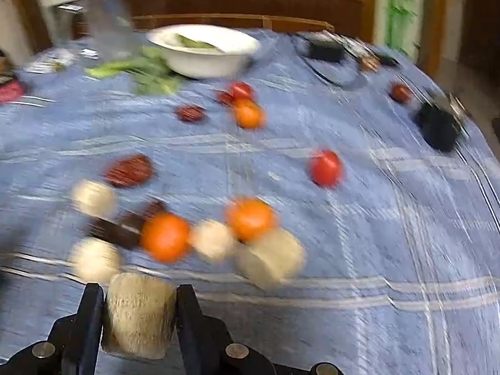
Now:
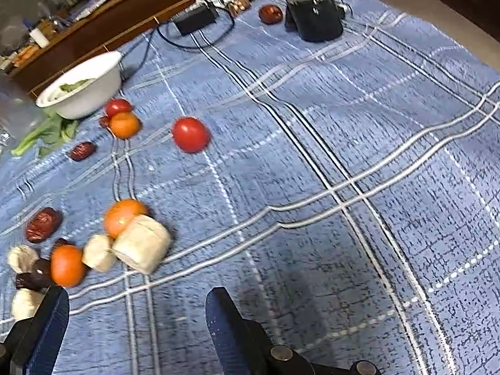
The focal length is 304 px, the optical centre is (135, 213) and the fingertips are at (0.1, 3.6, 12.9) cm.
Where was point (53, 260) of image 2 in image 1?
[154, 224]
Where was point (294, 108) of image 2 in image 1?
[413, 199]
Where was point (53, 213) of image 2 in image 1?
[148, 165]
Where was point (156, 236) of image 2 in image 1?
[296, 259]
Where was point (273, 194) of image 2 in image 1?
[384, 267]
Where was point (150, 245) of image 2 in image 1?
[285, 265]
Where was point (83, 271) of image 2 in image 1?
[183, 252]
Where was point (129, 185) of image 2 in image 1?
[247, 180]
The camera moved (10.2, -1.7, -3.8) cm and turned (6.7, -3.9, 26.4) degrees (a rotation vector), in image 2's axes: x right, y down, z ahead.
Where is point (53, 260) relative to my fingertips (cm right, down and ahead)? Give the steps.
Match in image 1: (154, 224)
Lens distortion: small
Corrected for the turn = (154, 224) rotated by (-6.7, 3.9, -26.4) degrees = (186, 244)
Parallax in x = 186 - 53 = 133 px
Pixels from centre = 186 - 135 = 51 px
Depth = (focal length * move right - pixels from centre * move ahead) / parallax = (304 * 10.2 - 51 * (-3.8)) / 133 = (3100.8 - (-193.8)) / 133 = 3294.6 / 133 = 24.8 cm
Right of the camera ≈ -6.9 cm
Down from the camera ≈ 3.9 cm
From the fingertips = (right, down, depth) - fingertips = (-6.9, 3.9, 24.8) - (0.1, 3.6, 12.9) = (-7.0, 0.3, 11.9) cm
Is that point where the fingertips would close? no
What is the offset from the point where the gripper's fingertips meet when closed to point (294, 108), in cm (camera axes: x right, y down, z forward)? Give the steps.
Match in image 1: (413, 199)
Lens distortion: too large to triangulate
Estimated depth ≈ 20.8 cm
Right of the camera ≈ 12.7 cm
Down from the camera ≈ -8.3 cm
From the fingertips = (right, down, depth) - fingertips = (12.7, -8.3, 20.8) - (0.1, 3.6, 12.9) = (12.6, -11.9, 7.9) cm
Is that point where the fingertips would close? no
